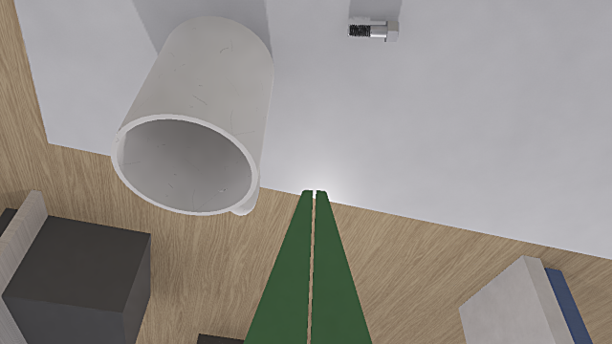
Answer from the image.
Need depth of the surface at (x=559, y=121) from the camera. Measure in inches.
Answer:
12.5 in
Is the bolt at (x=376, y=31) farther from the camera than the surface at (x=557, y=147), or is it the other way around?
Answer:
the surface at (x=557, y=147)
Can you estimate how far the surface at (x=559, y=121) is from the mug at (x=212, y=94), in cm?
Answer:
26.2 cm
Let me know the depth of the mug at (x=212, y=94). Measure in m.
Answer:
0.214 m
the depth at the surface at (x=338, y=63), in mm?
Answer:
288 mm
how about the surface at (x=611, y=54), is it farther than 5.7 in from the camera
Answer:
yes
